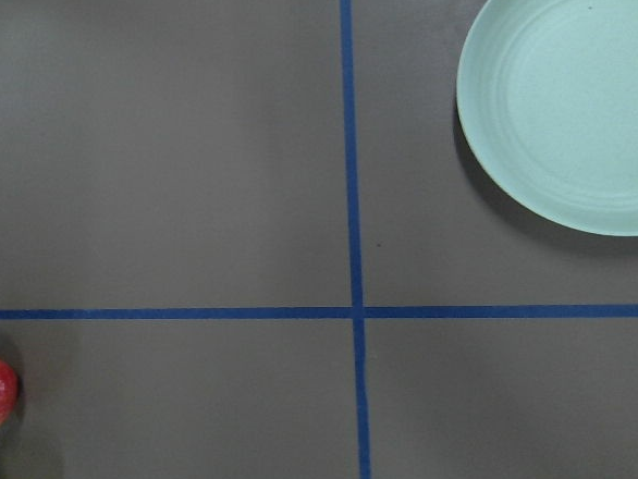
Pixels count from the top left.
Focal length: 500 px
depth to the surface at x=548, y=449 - 40.6 centimeters
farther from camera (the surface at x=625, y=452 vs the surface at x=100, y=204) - The surface at x=100, y=204
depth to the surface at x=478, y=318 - 41.9 centimeters
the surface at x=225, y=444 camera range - 46.7 centimeters
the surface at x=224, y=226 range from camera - 47.2 centimeters
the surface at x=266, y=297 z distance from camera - 46.1 centimeters
